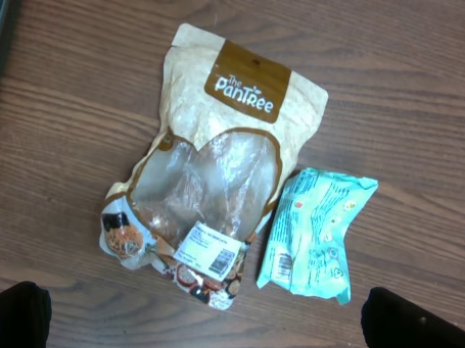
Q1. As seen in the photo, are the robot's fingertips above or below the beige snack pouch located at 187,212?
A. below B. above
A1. A

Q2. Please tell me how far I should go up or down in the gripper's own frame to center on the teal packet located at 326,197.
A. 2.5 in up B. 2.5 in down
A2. B

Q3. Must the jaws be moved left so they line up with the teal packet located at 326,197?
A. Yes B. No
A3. B

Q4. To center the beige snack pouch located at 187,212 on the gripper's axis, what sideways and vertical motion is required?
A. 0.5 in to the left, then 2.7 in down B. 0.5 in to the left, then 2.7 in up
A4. A

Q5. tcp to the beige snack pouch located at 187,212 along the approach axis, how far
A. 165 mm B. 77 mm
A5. A

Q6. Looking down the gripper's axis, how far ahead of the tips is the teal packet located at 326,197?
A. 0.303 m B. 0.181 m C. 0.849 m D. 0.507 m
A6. B

